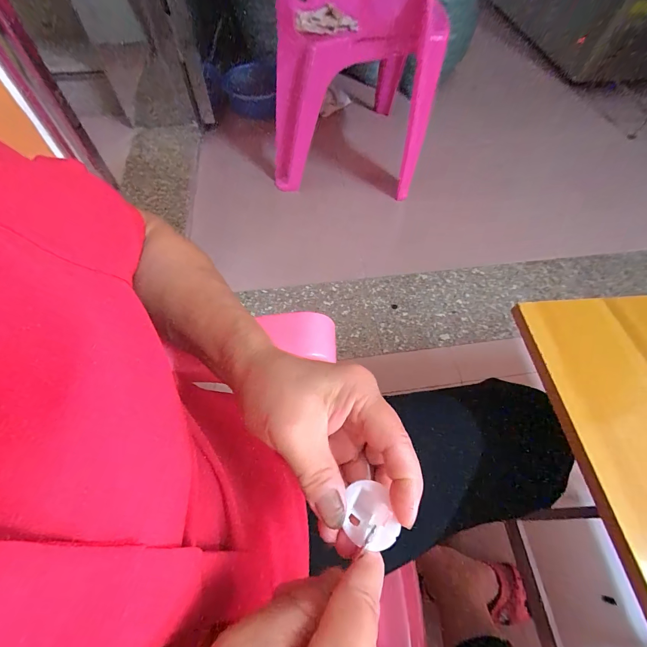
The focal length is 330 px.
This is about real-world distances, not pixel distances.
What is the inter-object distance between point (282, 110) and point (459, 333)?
973mm

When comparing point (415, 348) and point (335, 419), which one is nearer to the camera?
point (335, 419)

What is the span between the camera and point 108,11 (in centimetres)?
106.0

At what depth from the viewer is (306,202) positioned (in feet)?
4.05

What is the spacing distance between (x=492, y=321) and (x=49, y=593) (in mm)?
971

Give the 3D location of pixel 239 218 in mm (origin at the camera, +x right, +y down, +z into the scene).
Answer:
(-348, -431, 1345)

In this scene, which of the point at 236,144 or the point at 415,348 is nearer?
the point at 415,348

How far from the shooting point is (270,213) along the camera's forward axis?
1.29m

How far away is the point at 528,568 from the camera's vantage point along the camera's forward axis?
0.58 meters

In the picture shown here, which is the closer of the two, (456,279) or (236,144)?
(456,279)

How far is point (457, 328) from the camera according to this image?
0.88 m

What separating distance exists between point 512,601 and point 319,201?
1.18m

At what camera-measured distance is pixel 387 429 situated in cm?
17.1

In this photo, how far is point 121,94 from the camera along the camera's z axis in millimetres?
1198

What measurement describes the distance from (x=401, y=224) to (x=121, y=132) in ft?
3.57

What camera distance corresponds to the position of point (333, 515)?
0.557 ft

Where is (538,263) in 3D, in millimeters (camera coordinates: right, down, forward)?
(654, -184, 993)

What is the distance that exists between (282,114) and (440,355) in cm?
99.0

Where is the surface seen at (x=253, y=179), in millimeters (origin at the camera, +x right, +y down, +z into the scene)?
(-264, -545, 1232)

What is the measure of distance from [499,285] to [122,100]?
1470 millimetres

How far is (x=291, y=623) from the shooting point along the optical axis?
0.448ft

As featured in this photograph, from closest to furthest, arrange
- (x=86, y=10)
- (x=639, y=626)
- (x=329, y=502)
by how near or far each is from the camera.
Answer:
1. (x=329, y=502)
2. (x=639, y=626)
3. (x=86, y=10)

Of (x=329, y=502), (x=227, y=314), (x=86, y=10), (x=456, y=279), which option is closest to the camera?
(x=329, y=502)
